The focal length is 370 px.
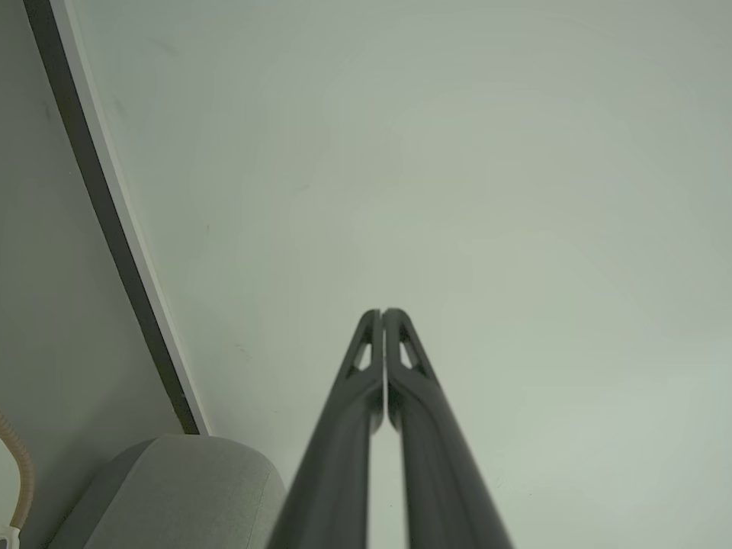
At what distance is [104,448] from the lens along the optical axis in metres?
0.68

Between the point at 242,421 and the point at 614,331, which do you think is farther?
the point at 242,421

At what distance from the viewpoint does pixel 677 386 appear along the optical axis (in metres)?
0.81

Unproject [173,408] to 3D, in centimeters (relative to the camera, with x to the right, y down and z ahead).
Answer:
(-48.0, 33.4, 91.3)

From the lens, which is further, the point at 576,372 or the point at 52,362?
the point at 576,372

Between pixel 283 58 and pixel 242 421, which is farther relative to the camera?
pixel 242 421

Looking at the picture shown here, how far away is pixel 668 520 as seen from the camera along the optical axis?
107.9 centimetres

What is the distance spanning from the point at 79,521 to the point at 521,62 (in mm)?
964

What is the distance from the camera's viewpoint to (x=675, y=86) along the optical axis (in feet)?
1.75

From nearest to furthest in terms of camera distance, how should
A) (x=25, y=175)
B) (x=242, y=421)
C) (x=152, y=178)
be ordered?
(x=25, y=175) → (x=152, y=178) → (x=242, y=421)

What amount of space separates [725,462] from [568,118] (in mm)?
1085

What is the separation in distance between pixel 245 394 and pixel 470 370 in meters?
0.53

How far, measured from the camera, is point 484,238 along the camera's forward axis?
26.28 inches

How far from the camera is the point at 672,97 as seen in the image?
542 mm

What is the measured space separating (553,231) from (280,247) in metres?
0.49

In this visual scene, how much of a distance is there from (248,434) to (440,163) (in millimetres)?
816

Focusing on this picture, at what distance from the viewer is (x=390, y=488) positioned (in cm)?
97.8

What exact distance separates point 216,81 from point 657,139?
690mm

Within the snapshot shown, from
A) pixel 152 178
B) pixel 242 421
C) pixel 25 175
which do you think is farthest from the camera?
pixel 242 421

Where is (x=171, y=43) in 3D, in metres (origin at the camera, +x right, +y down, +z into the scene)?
(-0.282, -0.335, 0.544)

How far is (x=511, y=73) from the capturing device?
1.781ft

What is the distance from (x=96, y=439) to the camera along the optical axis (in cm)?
66.5

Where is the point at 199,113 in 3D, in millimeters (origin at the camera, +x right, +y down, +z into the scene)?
(-260, -251, 590)
